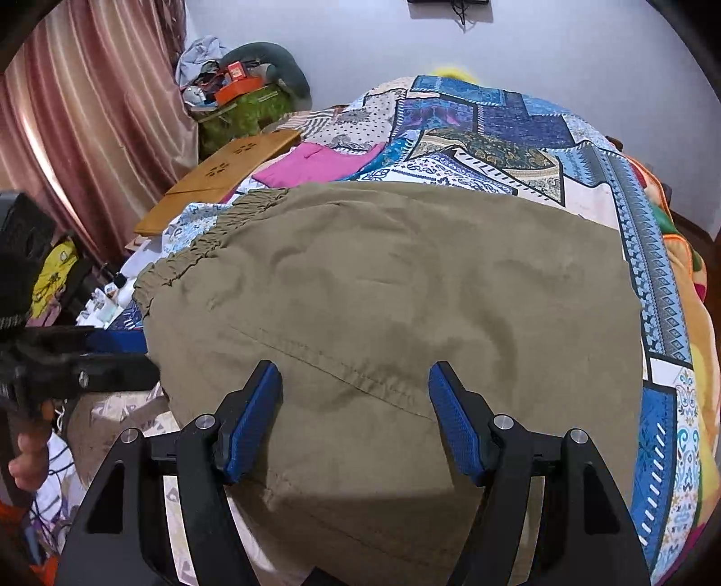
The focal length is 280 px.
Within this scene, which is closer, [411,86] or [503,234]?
[503,234]

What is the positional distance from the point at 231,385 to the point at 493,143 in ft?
1.365

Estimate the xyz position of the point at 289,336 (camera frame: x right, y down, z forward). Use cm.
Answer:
(-2.9, 1.7, 12.7)

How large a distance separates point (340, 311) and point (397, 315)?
1.06 inches

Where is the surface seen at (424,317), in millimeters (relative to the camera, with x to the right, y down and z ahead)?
(35, 9, 130)

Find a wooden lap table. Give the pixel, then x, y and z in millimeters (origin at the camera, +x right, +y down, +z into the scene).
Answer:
(225, 171), at (-343, -346, 640)

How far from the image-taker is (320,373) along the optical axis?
11.4cm

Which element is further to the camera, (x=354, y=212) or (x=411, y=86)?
(x=411, y=86)

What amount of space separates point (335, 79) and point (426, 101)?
111.1 cm

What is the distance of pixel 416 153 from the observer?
345 mm

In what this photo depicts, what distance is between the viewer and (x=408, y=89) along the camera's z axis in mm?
561

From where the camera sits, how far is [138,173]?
1091 mm

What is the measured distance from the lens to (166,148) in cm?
120.5

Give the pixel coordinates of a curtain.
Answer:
(90,112)

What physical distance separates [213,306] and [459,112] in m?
0.644

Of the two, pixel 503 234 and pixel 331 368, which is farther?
pixel 503 234

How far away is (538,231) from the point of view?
0.599 ft

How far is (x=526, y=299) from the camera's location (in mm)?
139

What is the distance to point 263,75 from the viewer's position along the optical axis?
3.772 ft
